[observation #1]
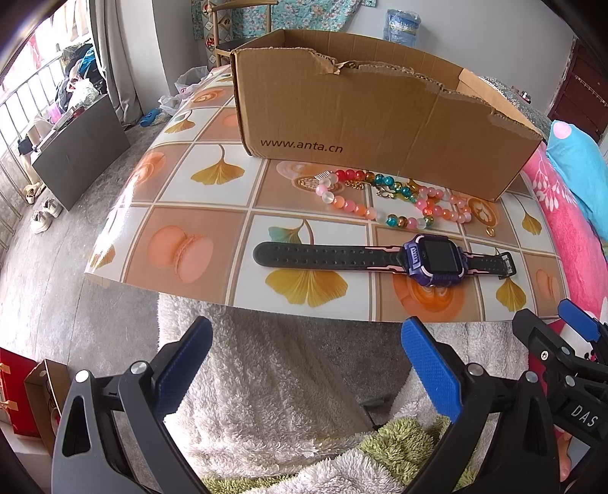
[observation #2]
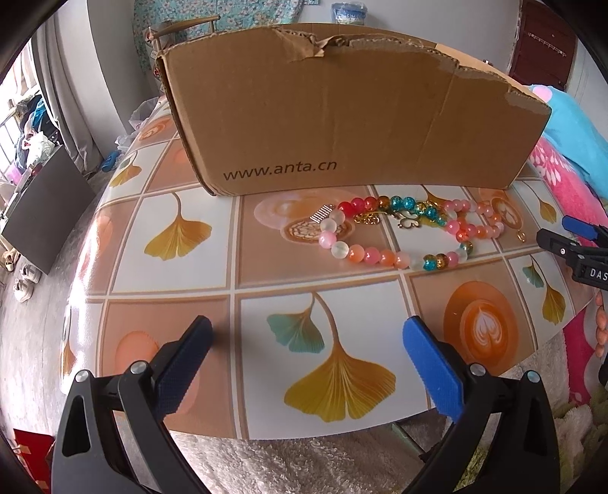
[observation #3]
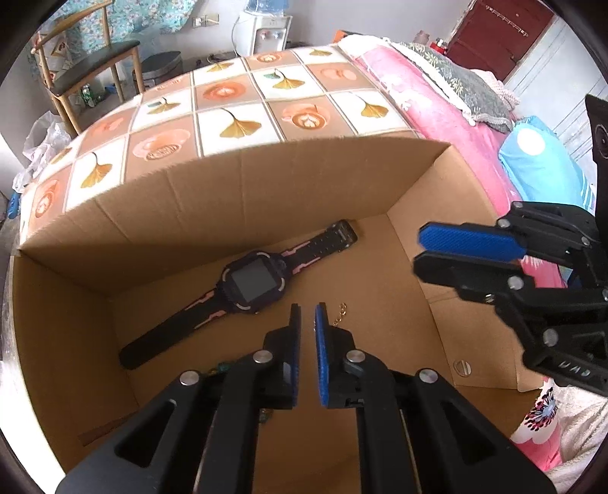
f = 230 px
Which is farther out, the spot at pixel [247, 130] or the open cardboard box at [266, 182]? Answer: the spot at pixel [247, 130]
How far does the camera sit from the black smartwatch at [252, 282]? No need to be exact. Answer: 167 millimeters
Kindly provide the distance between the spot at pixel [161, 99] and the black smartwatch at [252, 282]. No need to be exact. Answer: 320 millimeters
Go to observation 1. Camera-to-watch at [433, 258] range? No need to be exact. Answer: 146 millimeters
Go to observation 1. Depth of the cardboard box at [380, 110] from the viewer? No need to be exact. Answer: 139 millimeters
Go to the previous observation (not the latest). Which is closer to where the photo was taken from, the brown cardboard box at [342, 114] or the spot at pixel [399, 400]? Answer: the spot at pixel [399, 400]
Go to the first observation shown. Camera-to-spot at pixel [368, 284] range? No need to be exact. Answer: 153 millimeters
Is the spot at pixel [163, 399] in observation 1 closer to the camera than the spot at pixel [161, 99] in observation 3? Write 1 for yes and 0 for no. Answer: 1
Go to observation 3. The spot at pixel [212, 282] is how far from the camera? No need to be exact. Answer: 174 millimeters
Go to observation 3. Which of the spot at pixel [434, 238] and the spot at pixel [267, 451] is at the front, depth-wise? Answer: the spot at pixel [434, 238]
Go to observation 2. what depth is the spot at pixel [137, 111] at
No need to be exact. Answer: 992 millimeters
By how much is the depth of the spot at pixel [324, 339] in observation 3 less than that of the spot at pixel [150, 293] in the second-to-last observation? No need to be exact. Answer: 33 millimeters
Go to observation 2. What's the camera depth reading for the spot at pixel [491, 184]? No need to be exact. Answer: 169 millimeters
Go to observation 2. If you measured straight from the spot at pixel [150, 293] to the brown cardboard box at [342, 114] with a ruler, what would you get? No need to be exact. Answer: 158 millimeters
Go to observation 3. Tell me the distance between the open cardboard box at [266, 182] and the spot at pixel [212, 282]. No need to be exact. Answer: 95 millimeters
